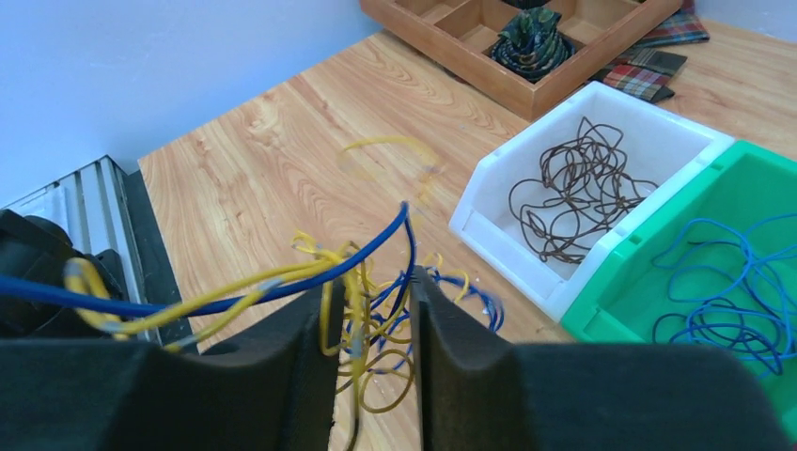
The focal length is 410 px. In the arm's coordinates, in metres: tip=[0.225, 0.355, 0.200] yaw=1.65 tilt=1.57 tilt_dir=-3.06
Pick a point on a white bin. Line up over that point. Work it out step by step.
White bin: pixel (673, 146)
Where the gripper would land: (434, 415)
Offset right in the picture ≈ 0.210 m
Offset up in the picture ≈ 0.174 m
Picture right, in the arm's axes = (cos(yaw), sin(yaw)) = (cos(1.65), sin(1.65)) = (-0.079, 0.997)
Picture up, in the arm's axes = (-sin(yaw), cos(yaw)) = (-0.997, -0.079)
Move = offset right × picture right + offset up × picture up = 0.210 × (-0.079, 0.997) + 0.174 × (-0.997, -0.079) = (-0.190, 0.196) m
Target = tip + move = (0.225, 0.355) + (-0.190, 0.196) = (0.035, 0.551) m
Length of the move = √((-0.190)² + 0.196²) = 0.273 m
Lined up before moving (within 0.02 m)? 0.273 ≥ 0.02, so no
